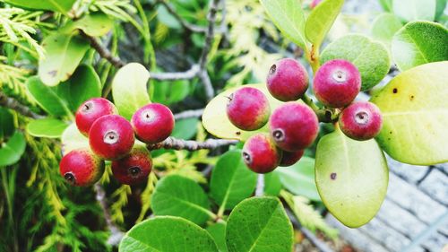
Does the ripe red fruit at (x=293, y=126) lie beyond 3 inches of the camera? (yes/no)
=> Yes.
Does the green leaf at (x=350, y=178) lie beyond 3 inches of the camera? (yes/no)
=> Yes.
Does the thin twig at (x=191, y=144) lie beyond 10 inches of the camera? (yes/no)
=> No.
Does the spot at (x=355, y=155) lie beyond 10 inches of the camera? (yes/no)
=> No.
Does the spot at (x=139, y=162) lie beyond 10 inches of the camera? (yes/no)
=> No.
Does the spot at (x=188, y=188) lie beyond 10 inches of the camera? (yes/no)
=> No.
